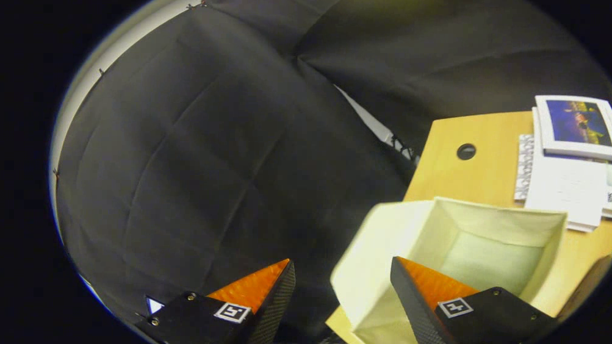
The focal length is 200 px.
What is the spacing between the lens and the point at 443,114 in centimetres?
55.2

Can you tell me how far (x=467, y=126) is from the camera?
0.441 m

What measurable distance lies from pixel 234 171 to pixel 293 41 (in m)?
0.607

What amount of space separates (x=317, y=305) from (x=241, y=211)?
612 millimetres

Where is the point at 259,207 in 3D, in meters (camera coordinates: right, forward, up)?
(-0.164, 0.665, -0.136)

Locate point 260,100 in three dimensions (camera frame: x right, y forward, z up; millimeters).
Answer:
(-172, 663, 290)

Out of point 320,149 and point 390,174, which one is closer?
point 320,149

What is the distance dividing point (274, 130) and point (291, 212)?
0.339 meters

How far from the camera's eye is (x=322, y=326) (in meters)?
0.740

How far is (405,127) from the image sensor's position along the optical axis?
2.522ft

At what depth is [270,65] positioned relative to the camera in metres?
0.662

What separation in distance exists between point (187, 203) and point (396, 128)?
899 millimetres

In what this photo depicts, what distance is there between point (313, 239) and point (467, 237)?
22.10 inches

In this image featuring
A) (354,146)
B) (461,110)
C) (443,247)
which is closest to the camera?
(443,247)

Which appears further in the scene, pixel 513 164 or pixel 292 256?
pixel 292 256

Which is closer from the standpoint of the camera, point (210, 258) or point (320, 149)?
point (210, 258)

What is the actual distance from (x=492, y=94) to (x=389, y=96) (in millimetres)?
390

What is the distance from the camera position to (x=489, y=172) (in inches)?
12.14

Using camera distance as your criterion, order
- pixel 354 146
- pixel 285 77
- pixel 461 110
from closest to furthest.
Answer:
pixel 461 110, pixel 285 77, pixel 354 146

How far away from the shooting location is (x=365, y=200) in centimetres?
80.0

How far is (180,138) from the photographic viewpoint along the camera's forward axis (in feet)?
1.828

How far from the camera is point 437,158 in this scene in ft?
1.570

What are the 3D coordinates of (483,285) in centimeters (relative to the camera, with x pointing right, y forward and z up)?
(28.3, 17.7, -21.8)
